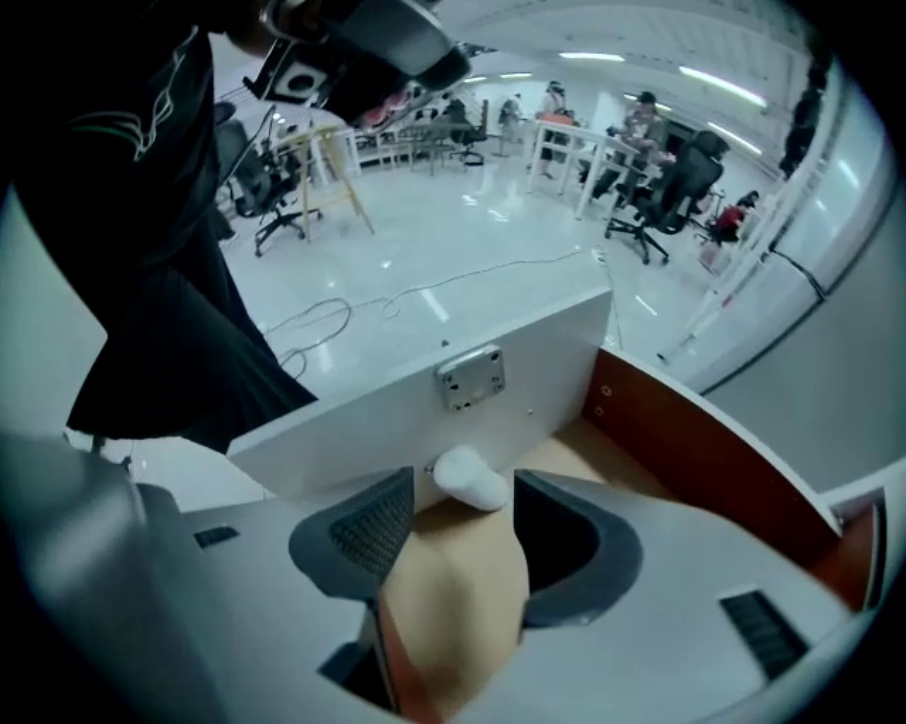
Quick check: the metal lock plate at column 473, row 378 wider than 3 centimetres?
yes
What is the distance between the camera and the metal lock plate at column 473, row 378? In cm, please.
13.0
